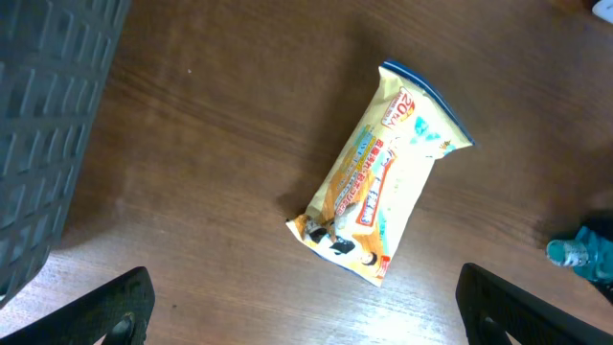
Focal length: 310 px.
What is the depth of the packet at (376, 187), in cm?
30.7
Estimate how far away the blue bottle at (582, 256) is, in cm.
40.0
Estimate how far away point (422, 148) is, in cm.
31.3
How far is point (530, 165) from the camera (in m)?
0.383
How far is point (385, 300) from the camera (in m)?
0.380
